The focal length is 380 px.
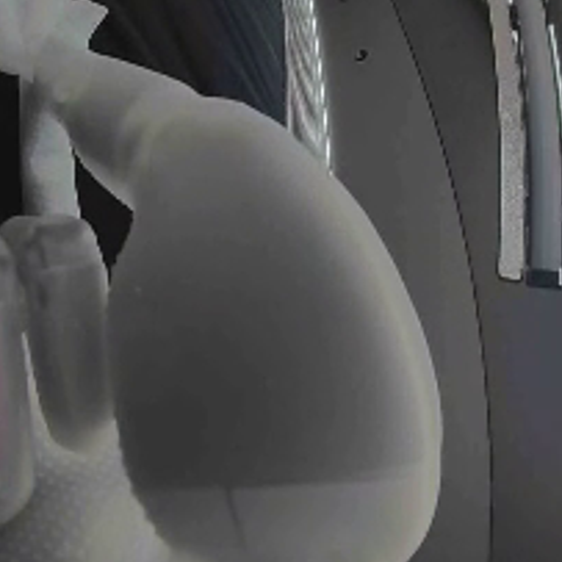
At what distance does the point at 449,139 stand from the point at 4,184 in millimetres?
1683

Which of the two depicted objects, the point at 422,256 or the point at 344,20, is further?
the point at 344,20

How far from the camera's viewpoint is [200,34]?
1234 millimetres

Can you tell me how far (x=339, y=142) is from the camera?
187.9cm

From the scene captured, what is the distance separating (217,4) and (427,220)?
1.131m

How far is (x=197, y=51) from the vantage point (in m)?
1.203

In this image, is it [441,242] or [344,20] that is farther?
[344,20]

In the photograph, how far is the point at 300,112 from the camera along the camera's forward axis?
6.802 ft

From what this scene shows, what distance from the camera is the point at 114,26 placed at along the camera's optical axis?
2.569ft

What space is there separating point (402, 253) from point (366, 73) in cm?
86.4

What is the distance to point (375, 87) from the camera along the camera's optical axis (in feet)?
6.166

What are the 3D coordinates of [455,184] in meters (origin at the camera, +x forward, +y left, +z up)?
(1.532, -0.741, 0.279)

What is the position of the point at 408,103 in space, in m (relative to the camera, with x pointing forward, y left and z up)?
(1.756, -0.654, 0.635)

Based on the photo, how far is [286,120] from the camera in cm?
204.3

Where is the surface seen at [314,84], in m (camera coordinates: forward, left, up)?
(2.094, -0.236, 0.883)

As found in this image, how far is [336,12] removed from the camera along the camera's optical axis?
2.204 metres

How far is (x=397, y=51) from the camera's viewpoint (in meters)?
1.876

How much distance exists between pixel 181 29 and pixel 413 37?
4.406ft

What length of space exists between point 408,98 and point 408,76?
0.115 m

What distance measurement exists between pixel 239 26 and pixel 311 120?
592mm
